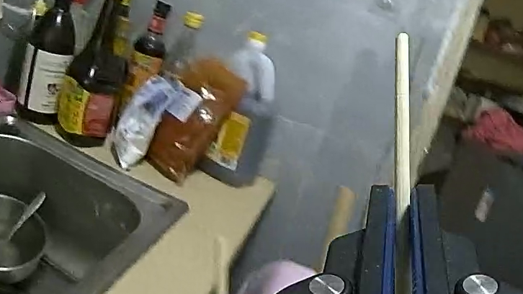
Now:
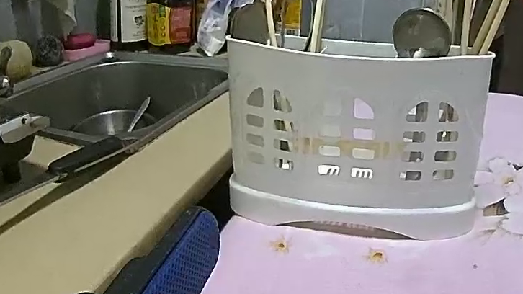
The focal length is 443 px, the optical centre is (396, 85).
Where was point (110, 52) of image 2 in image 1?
[11, 116]
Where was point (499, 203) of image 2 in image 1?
out of view
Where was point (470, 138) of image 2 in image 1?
out of view
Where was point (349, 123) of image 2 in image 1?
out of view
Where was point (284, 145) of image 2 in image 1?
out of view
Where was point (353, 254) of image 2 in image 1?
out of view
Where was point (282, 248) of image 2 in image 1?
out of view
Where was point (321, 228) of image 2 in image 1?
out of view
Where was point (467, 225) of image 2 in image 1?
out of view
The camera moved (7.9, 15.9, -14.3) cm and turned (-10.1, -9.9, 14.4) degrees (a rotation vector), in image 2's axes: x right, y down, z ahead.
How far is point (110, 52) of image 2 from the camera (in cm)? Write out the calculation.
Same point in image 1: (11, 116)
Lens distortion: too large to triangulate
Depth by eye ≈ 75.1 cm
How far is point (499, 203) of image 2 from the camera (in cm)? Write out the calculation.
Same point in image 1: out of view, so can't triangulate
Depth by eye ≈ 34.9 cm
